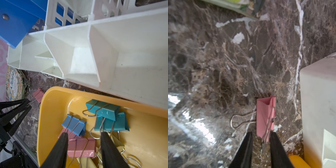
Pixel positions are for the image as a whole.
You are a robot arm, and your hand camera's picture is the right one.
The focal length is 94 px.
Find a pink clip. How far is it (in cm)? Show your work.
Location: (264, 116)
Edges: (263, 140), (266, 97)
Size in the image = sqrt((266 - 263)^2 + (140 - 97)^2) = 43 px
Physical size ≈ 5.4 cm
Distance = focal length * physical size / size in the image = 94 * 5.4 / 43 = 11.8 cm
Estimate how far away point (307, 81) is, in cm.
13.8
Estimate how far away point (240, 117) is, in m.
0.12
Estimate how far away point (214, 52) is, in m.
0.09
